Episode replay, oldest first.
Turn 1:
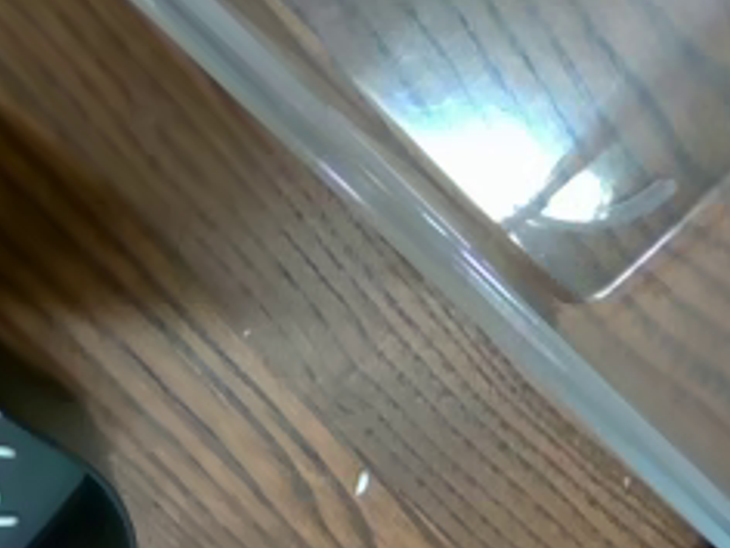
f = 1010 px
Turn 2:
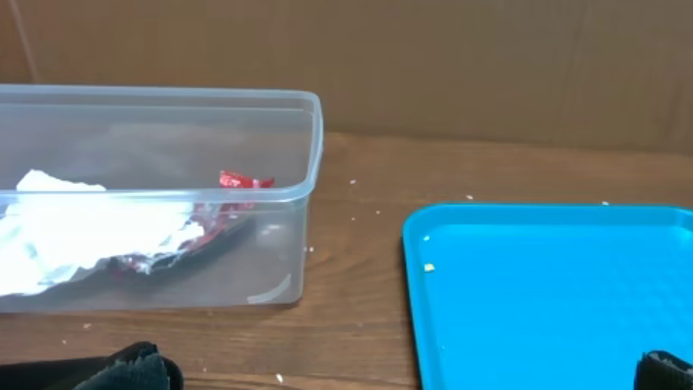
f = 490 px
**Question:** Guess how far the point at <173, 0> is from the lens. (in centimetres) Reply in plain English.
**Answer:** The point at <173, 0> has a depth from the camera of 55.6 centimeters.

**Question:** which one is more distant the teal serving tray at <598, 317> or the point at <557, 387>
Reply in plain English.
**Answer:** Measured from the camera, the farther of the teal serving tray at <598, 317> and the point at <557, 387> is the teal serving tray at <598, 317>.

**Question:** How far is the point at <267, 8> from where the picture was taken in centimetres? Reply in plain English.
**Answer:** The point at <267, 8> appears at a camera distance of 54.9 centimeters.

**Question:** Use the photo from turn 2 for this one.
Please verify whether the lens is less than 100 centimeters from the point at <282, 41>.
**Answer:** yes

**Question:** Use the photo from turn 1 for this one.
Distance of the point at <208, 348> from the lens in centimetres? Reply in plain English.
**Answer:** Measured from the camera, the point at <208, 348> is 21.2 centimeters away.

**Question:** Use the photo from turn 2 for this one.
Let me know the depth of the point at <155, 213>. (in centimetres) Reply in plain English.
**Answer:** The scene depth at the point at <155, 213> is 30.8 centimeters.

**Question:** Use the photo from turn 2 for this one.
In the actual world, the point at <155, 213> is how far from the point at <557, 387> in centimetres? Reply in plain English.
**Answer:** Taking depth into account, the point at <155, 213> and the point at <557, 387> are 26.2 centimeters apart.

